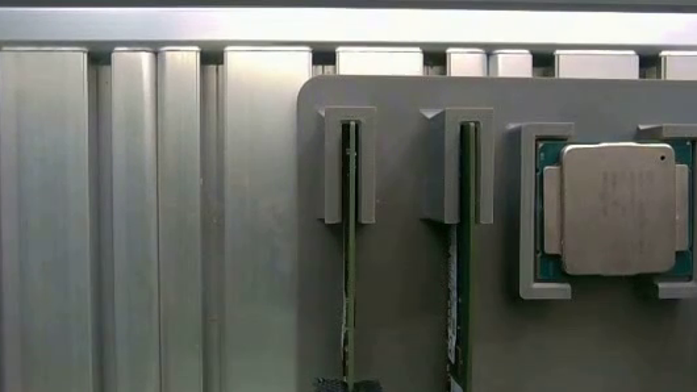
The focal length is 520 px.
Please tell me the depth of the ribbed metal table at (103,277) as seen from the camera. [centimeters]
About 18.6 centimeters from the camera.
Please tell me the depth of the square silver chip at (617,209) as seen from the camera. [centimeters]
About 16.7 centimeters from the camera.
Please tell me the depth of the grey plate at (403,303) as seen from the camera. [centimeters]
About 17.8 centimeters from the camera.
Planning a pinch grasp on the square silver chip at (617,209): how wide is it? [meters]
Something like 0.039 meters.
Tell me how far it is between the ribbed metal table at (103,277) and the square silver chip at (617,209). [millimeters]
Roughly 177 millimeters.
